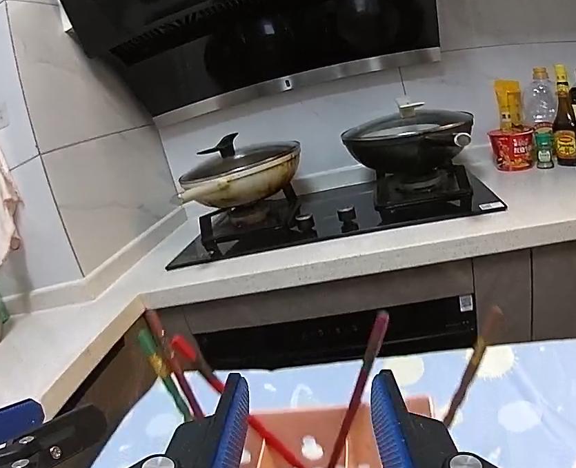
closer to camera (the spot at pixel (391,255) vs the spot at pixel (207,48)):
The spot at pixel (391,255).
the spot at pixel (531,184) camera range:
36 in.
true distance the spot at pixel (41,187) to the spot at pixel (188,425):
37 in.
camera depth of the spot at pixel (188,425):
4 in.
